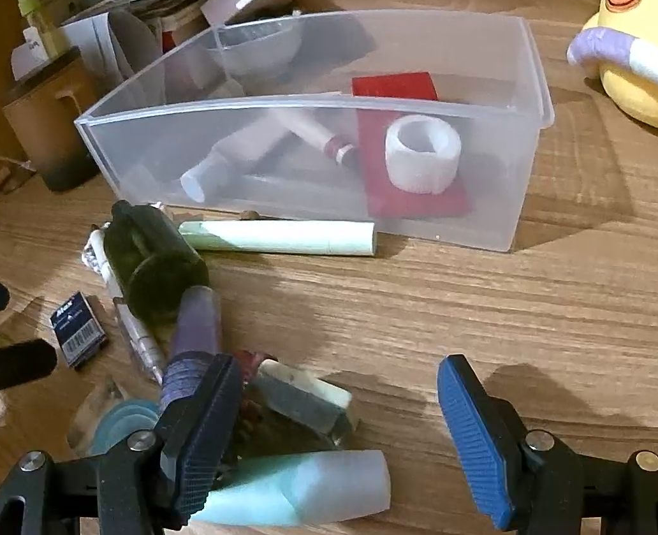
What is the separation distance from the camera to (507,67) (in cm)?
23.6

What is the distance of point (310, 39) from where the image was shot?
272mm

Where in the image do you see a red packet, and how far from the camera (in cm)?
(376, 172), 16.4 cm

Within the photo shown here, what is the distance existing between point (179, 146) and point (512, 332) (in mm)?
185

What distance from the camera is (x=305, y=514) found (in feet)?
0.346

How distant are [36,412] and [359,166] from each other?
8.18 inches

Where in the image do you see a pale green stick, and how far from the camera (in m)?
(281,236), 0.189 m

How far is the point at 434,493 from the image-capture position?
112mm

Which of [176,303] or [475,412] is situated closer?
[475,412]

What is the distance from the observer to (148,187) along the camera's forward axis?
0.234m

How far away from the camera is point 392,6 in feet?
1.099

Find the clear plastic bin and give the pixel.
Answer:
[504, 200]

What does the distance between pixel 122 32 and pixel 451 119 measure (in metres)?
0.321

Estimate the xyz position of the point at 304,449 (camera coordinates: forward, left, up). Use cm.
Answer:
(13.1, 0.9, -6.5)

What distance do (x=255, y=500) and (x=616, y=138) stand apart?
0.307 metres

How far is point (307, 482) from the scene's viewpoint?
0.358 feet

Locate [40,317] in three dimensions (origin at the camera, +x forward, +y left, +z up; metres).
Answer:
(0.203, 0.186, -0.032)

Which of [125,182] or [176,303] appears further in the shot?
[125,182]

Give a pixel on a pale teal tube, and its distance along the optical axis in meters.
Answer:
[300, 488], 0.108 meters

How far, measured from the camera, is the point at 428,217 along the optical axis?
17.4cm

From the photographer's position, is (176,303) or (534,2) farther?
(534,2)
